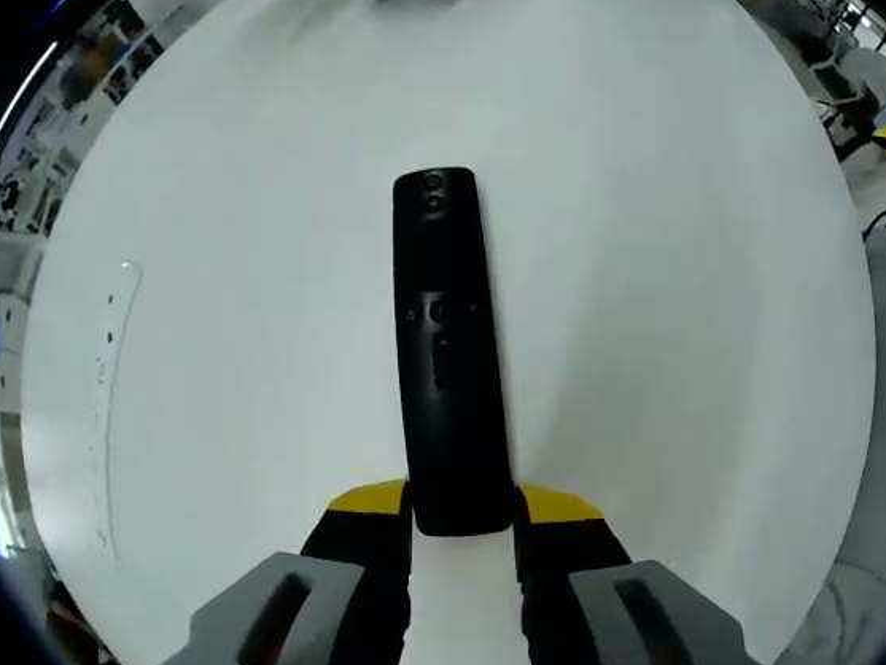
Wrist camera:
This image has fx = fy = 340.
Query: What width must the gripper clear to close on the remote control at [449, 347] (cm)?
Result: Roughly 3.5 cm
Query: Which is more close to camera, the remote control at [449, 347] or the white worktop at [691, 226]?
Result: The remote control
